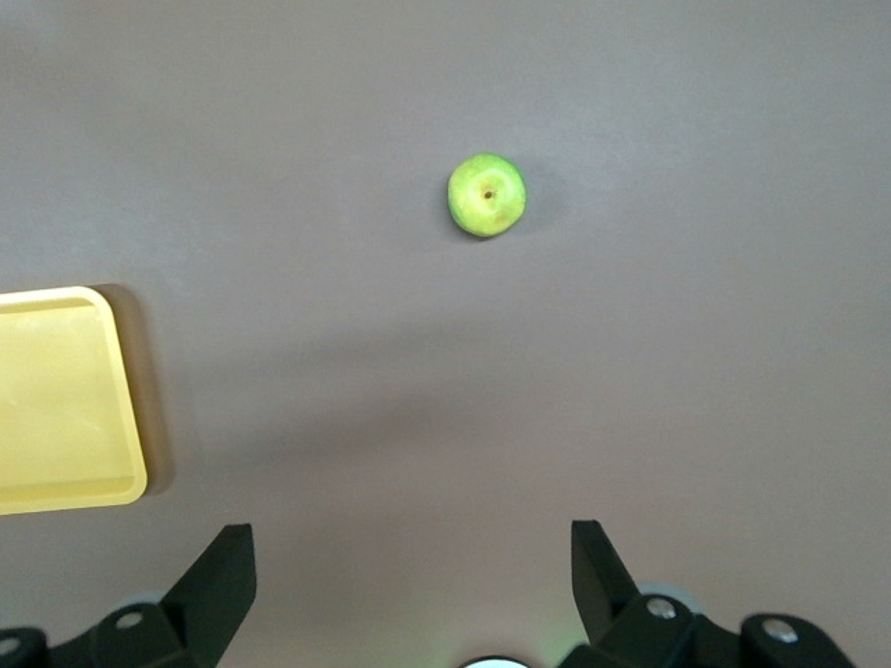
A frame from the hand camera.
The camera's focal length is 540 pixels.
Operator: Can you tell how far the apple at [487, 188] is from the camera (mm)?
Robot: It's 526 mm away.
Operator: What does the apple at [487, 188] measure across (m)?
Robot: roughly 0.076 m
